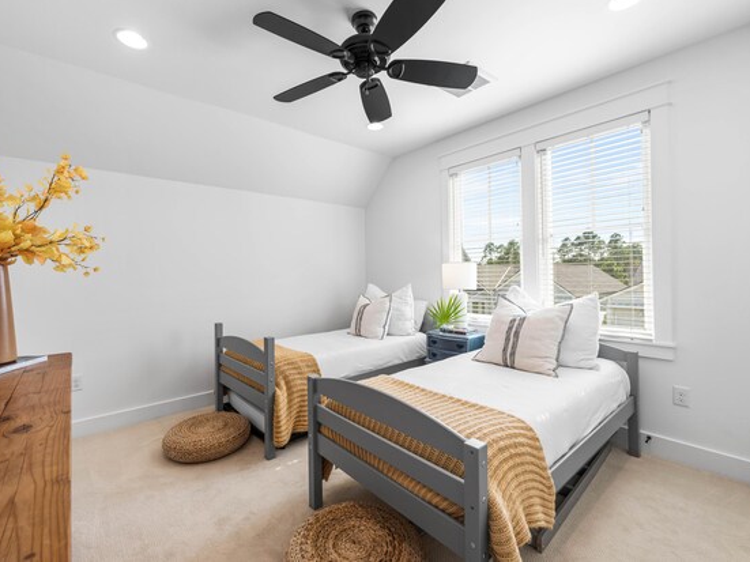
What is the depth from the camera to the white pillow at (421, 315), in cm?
396.1
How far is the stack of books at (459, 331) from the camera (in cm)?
339.3
